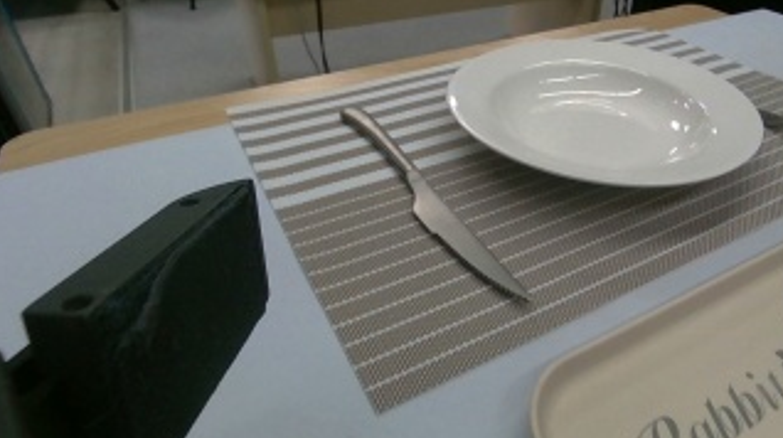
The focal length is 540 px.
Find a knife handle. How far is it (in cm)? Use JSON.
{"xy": [355, 119], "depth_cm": 40.2}
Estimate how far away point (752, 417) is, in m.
0.215
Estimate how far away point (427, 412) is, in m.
0.216
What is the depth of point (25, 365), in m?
0.056
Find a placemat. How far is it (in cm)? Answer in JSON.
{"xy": [587, 239], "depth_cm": 30.5}
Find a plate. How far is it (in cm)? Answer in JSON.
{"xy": [602, 111], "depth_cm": 41.7}
